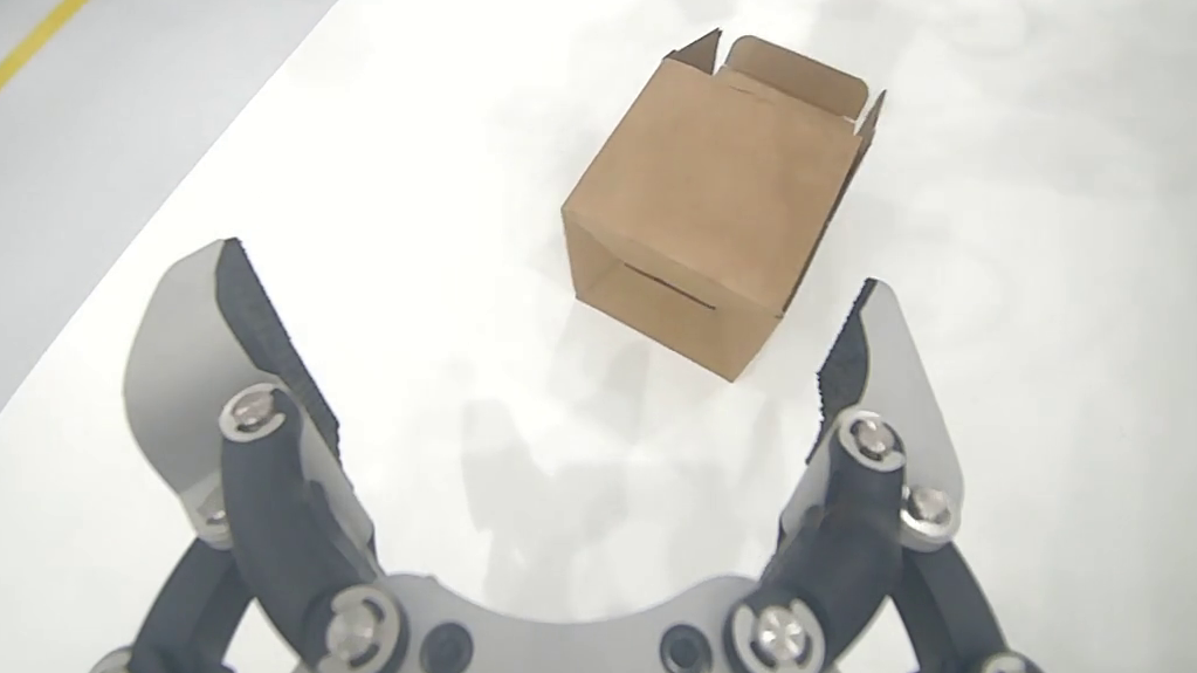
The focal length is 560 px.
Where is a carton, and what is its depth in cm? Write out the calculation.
Pixel: (713, 204)
Edges: (612, 131), (818, 244)
Size in the image = √((818 − 612)² + (244 − 131)²) = 235 px
Physical size ≈ 8.1 cm
Depth = focal length × physical size ÷ size in the image = 560 × 8.1 ÷ 235 = 19.3 cm
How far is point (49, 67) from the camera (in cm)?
133.1
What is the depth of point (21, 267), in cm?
106.0
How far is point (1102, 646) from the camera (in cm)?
18.8
